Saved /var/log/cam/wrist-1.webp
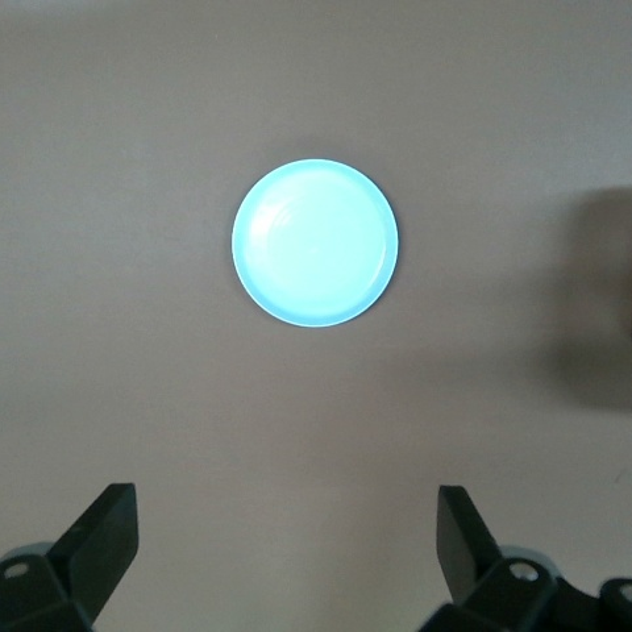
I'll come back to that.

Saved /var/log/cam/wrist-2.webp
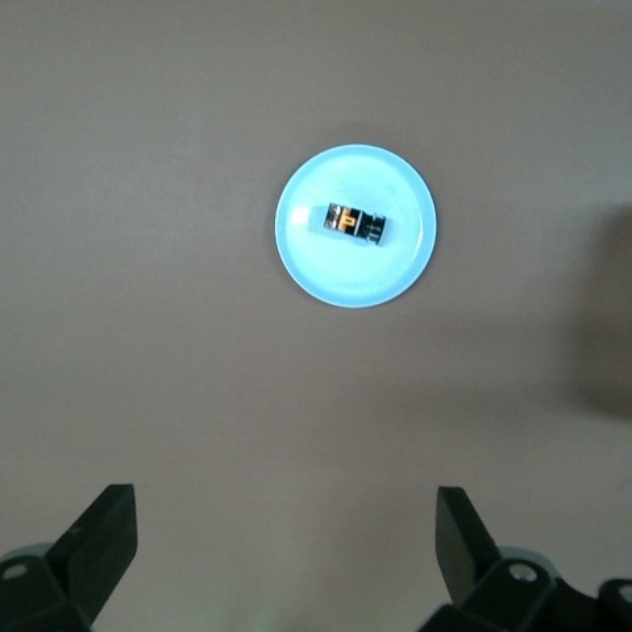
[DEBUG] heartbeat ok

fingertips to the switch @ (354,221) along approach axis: 42 cm.
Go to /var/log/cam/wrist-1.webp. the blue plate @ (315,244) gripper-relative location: 1 cm right; 11 cm up; 43 cm forward.
